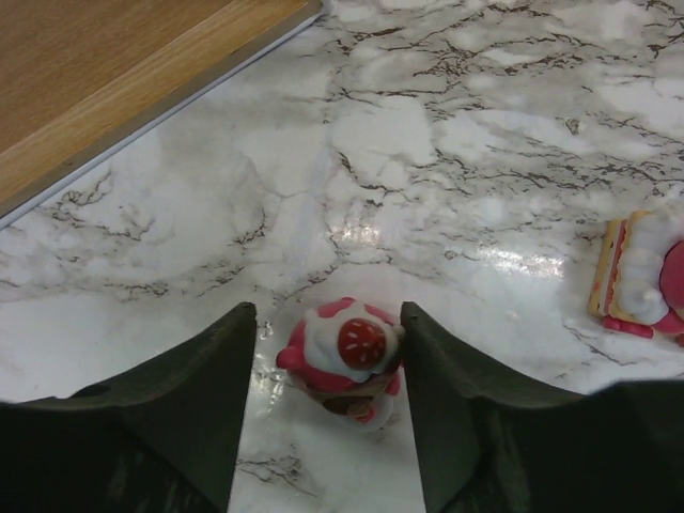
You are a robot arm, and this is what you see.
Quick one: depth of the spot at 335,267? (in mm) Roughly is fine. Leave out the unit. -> 175
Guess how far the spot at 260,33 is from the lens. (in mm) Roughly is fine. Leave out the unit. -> 175
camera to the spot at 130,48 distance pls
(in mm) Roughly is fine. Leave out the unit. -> 181
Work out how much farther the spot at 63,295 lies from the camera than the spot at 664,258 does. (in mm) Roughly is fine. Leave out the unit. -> 65
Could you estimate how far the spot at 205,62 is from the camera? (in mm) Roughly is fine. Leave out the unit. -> 178
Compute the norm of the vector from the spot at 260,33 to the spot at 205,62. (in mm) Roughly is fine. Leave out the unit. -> 26
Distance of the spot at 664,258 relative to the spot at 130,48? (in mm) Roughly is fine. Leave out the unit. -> 219
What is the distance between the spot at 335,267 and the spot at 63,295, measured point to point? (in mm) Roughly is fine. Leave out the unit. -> 128
